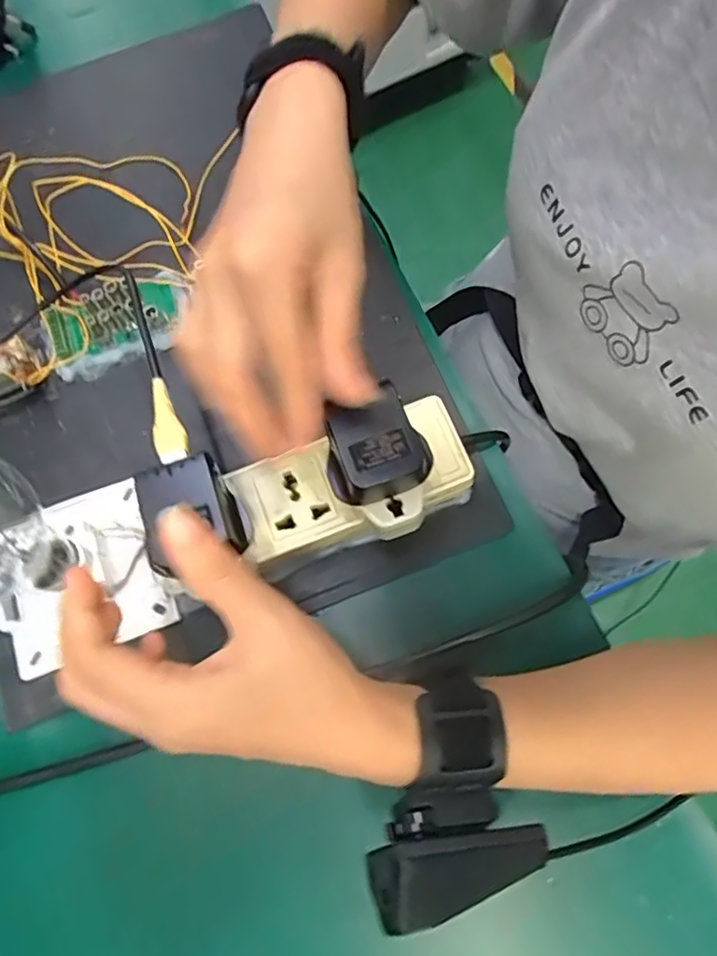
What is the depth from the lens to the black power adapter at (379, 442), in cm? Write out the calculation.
Edges: (333, 405), (378, 501)
Real size across the line of sight ≈ 4.8 cm
Size in pixels = √((378 - 333)² + (501 - 405)²) = 106 px
Focal length ≈ 590 px
Distance from the camera = focal length × real size / size in pixels = 590 × 4.8 / 106 = 26.7 cm
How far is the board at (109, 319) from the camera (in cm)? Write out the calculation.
Edges: (47, 339), (186, 289)
Real size across the line of sight ≈ 9.3 cm
Size in pixels = √((186 - 47)² + (339 - 289)²) = 148 px
Distance from the camera = focal length × real size / size in pixels = 590 × 9.3 / 148 = 37.1 cm
